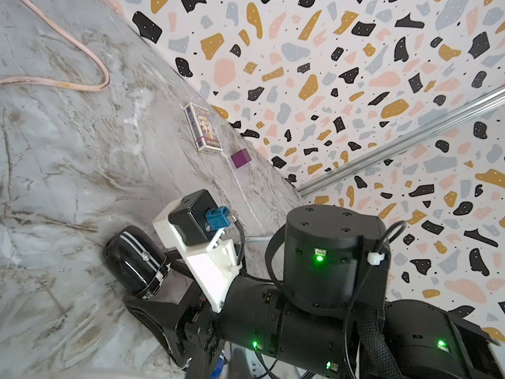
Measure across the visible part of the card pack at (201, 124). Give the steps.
Real size ≈ 9.2 cm
Endpoints: (194, 103), (210, 151)
Size in the image = sqrt((210 - 194)^2 + (151 - 103)^2) = 51 px
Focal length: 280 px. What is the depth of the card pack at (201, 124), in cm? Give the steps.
Depth = focal length * real size / size in the image = 280 * 9.2 / 51 = 50.5 cm
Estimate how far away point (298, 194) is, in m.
0.904
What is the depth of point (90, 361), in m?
0.245
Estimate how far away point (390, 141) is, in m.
0.833
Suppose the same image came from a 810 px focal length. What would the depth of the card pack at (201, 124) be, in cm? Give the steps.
Depth = focal length * real size / size in the image = 810 * 9.2 / 51 = 146.1 cm
